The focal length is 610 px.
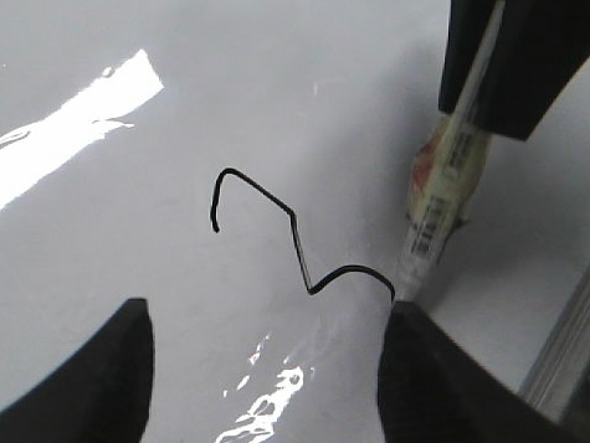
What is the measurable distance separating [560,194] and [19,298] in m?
0.249

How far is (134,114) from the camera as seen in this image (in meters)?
0.249

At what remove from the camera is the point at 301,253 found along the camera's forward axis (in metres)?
0.250

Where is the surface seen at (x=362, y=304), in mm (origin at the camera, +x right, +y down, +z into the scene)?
(27, 33, 250)

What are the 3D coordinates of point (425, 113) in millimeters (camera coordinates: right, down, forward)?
(64, -53, 300)

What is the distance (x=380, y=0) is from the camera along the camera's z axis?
1.046 ft

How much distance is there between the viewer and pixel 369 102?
29.1 centimetres

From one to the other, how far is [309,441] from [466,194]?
0.342ft

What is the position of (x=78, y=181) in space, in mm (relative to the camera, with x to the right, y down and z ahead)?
(-83, -15, 232)

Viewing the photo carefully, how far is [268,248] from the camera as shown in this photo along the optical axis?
24.6 centimetres

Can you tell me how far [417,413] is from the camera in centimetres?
9.6

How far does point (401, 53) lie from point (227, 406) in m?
0.191

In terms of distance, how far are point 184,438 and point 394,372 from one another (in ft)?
0.414

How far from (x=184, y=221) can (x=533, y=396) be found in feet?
0.507

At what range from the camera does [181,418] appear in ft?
0.700

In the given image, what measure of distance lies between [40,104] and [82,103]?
16 millimetres

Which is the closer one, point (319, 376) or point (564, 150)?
point (319, 376)

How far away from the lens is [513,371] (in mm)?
260

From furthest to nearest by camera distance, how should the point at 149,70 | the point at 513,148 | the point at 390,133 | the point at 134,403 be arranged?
the point at 513,148
the point at 390,133
the point at 149,70
the point at 134,403

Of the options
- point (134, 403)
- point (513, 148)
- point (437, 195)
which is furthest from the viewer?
point (513, 148)

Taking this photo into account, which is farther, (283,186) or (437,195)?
(283,186)

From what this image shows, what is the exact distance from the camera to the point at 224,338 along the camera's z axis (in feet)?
0.747

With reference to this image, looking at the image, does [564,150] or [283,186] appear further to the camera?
[564,150]
